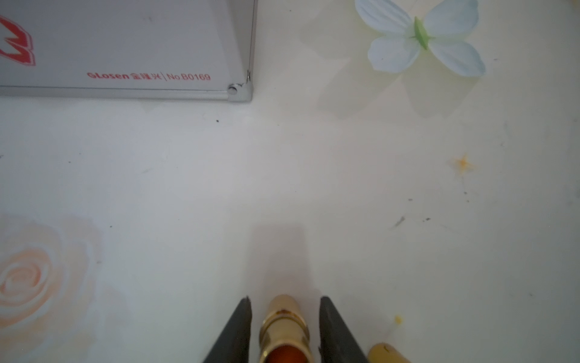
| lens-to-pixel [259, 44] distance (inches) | 6 |
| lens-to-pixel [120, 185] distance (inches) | 5 |
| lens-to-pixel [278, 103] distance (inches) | 6 |
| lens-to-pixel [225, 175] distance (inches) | 5 |
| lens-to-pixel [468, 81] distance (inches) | 6 |
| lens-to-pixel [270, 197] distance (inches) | 5 |
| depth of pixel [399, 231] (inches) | 5 |
